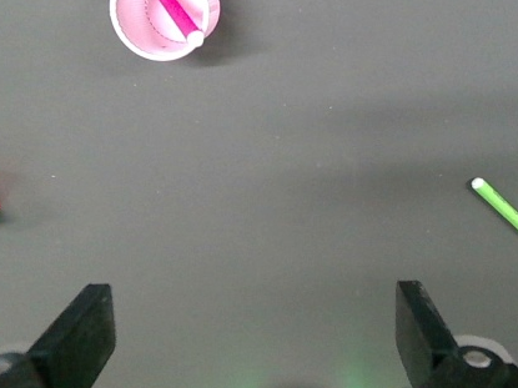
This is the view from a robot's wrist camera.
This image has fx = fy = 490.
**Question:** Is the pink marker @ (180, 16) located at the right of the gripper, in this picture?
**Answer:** nope

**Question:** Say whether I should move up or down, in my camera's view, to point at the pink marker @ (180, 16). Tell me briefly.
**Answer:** Up.

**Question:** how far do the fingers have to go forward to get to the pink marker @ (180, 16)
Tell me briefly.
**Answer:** 32.7 cm ahead.

